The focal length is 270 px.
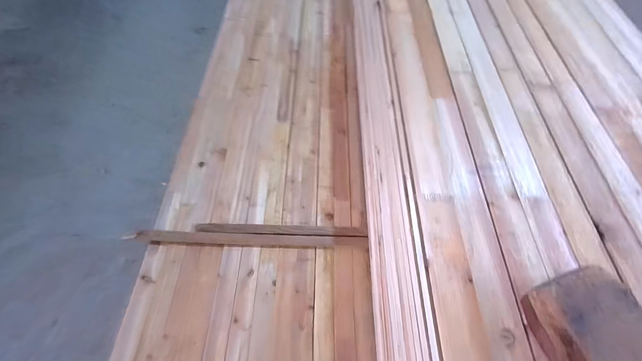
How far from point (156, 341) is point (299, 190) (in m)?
0.505

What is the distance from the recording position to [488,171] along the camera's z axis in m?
0.432

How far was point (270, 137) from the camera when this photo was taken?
913 mm

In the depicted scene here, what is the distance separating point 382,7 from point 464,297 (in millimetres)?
652

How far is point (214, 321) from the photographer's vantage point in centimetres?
65.6

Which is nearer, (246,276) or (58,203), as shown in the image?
(246,276)

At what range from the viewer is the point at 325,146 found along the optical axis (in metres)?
0.913

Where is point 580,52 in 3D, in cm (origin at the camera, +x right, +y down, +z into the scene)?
(55.2, -27.3, 57.8)

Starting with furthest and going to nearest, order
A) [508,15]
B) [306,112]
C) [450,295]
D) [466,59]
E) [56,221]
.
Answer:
1. [56,221]
2. [306,112]
3. [508,15]
4. [466,59]
5. [450,295]

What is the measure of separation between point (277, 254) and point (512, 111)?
619 mm

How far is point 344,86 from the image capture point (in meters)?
1.031

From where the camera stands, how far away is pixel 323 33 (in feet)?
3.798

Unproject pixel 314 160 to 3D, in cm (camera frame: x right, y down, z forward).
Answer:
(-2.1, -6.6, 88.8)

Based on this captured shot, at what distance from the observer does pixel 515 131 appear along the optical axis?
1.554 ft

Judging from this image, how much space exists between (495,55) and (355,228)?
522mm

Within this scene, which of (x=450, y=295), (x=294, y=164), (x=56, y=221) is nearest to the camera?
(x=450, y=295)

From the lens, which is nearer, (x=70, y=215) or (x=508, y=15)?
(x=508, y=15)

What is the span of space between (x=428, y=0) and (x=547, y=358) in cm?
72.1

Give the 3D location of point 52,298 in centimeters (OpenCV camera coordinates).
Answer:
(-106.9, 47.1, 108.3)

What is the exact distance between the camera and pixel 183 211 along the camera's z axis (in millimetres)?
782

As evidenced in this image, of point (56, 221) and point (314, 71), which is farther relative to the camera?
point (56, 221)

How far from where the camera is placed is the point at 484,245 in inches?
14.92

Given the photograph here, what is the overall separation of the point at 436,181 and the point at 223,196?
2.010 feet
